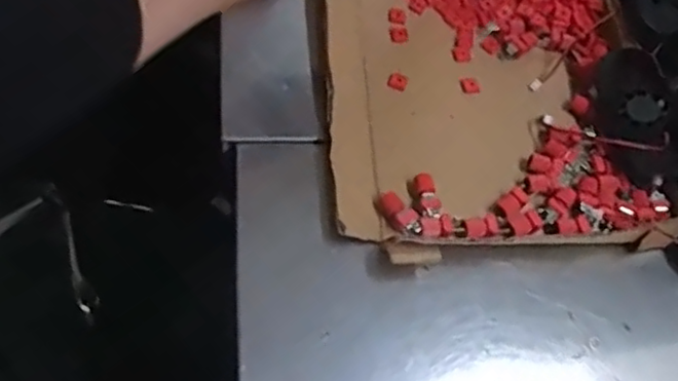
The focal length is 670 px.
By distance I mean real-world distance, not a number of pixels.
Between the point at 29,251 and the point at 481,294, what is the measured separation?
3.353 ft

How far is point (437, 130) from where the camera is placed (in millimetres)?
514

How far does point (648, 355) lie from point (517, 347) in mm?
90

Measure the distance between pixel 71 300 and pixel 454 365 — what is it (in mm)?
959

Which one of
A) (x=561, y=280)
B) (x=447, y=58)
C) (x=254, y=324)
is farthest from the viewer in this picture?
(x=447, y=58)

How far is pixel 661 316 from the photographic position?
470 millimetres

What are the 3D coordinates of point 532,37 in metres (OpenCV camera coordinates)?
(0.166, -0.131, 0.563)

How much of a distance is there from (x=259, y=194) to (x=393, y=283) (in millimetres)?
110

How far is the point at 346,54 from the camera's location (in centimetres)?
51.8

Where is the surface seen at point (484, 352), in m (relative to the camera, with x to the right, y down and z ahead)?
(0.094, 0.104, 0.443)

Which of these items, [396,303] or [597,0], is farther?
[597,0]

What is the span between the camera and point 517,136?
1.706 feet

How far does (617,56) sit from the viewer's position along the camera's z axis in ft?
1.762

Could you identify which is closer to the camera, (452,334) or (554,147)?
(452,334)

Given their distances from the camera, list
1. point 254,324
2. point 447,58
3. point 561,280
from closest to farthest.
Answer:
point 254,324 → point 561,280 → point 447,58

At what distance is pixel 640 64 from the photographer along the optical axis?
52.7 centimetres

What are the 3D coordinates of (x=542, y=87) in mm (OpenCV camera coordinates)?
(168, -85, 545)

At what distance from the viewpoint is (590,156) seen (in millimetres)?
507

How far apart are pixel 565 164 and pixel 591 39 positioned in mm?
131

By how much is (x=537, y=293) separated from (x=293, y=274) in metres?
0.167

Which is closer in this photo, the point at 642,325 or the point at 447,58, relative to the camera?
the point at 642,325

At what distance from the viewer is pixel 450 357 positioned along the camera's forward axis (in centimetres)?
43.9

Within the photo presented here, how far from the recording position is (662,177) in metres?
0.491
